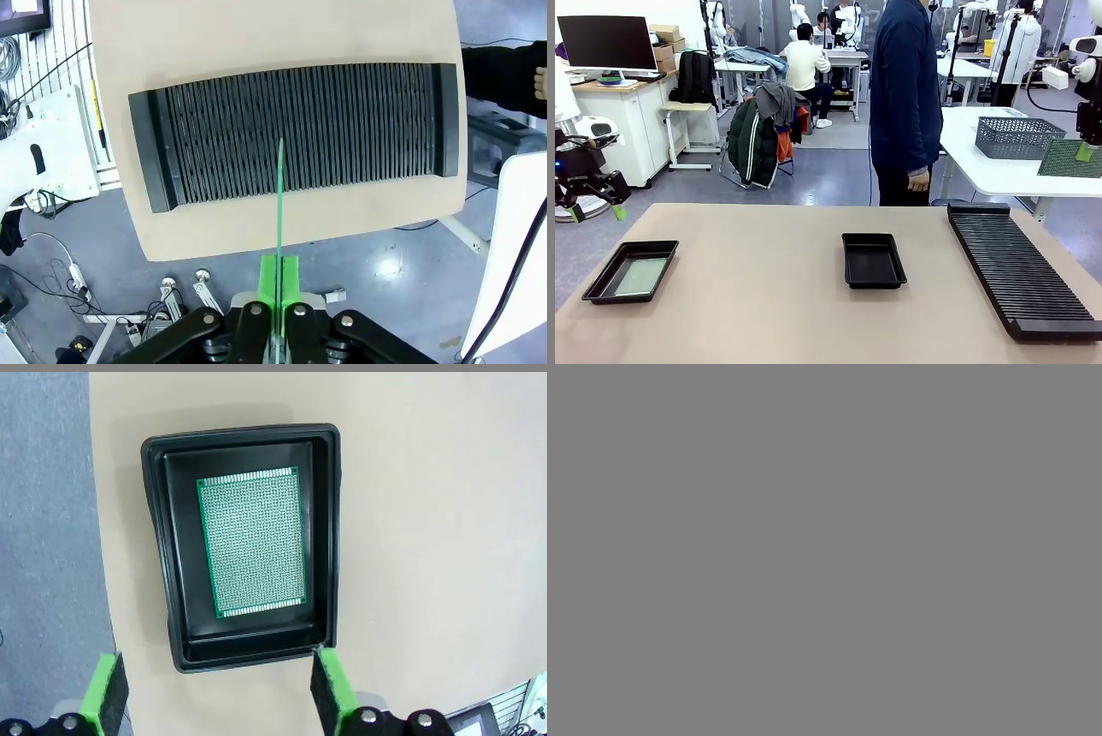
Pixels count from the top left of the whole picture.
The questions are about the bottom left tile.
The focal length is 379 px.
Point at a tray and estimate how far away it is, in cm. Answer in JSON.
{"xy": [171, 561], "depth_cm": 27.2}
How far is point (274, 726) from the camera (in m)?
0.371
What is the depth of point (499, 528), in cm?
32.9
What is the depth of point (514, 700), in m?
0.633
